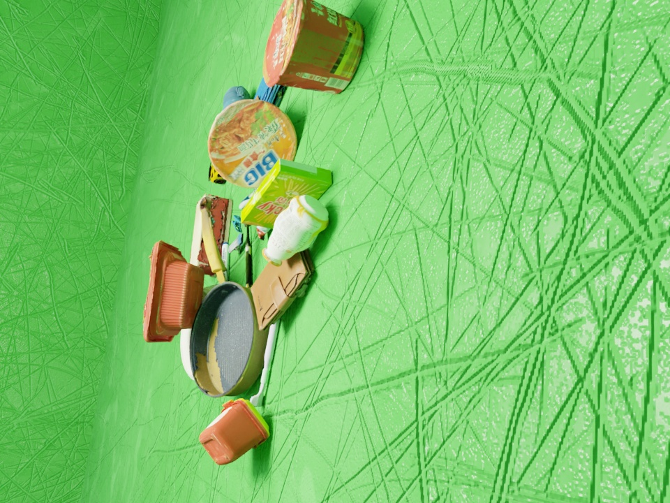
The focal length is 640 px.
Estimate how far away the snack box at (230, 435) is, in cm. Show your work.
Edges: (206, 451), (259, 413)
Actual size across the view ≈ 10.0 cm
Size in pixels = √((259 − 206)² + (451 − 413)²) = 65 px
Depth = focal length × actual size ÷ size in pixels = 640 × 10.0 ÷ 65 = 98.5 cm
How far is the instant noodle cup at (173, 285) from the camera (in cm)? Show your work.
Edges: (162, 240), (150, 342)
Actual size across the view ≈ 19.2 cm
Size in pixels = √((162 − 150)² + (342 − 240)²) = 103 px
Depth = focal length × actual size ÷ size in pixels = 640 × 19.2 ÷ 103 = 119.3 cm
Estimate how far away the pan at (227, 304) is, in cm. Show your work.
Edges: (208, 201), (195, 382)
Actual size across the view ≈ 31.7 cm
Size in pixels = √((208 − 195)² + (382 − 201)²) = 181 px
Depth = focal length × actual size ÷ size in pixels = 640 × 31.7 ÷ 181 = 112.1 cm
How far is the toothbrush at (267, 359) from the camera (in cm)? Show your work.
Edges: (277, 322), (254, 407)
Actual size across the view ≈ 13.9 cm
Size in pixels = √((277 − 254)² + (407 − 322)²) = 88 px
Depth = focal length × actual size ÷ size in pixels = 640 × 13.9 ÷ 88 = 101.1 cm
